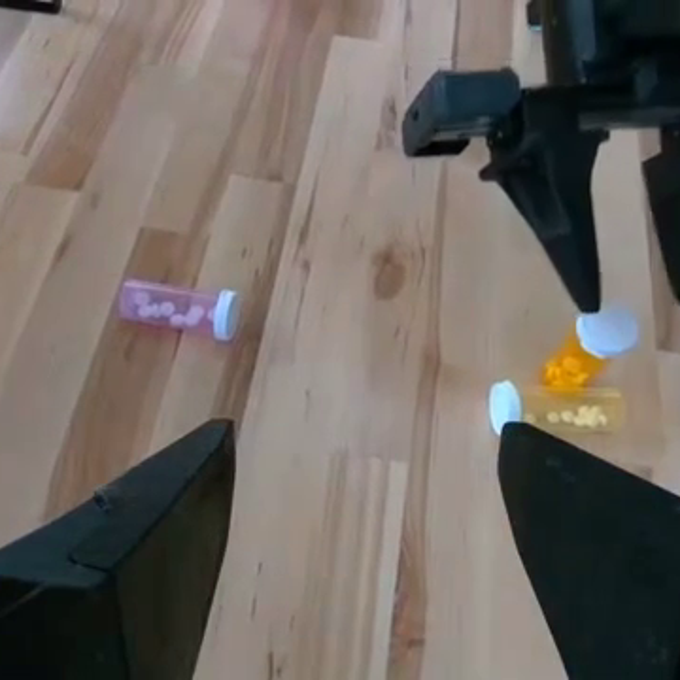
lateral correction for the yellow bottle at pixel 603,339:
right
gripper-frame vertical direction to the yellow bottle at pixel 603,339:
down
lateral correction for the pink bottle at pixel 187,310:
left
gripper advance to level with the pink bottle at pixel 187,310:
23 centimeters
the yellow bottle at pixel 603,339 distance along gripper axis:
17 centimeters
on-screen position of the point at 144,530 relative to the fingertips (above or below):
below
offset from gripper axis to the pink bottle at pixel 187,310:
left: 9 centimeters, then down: 4 centimeters
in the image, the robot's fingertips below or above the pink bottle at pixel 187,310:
below
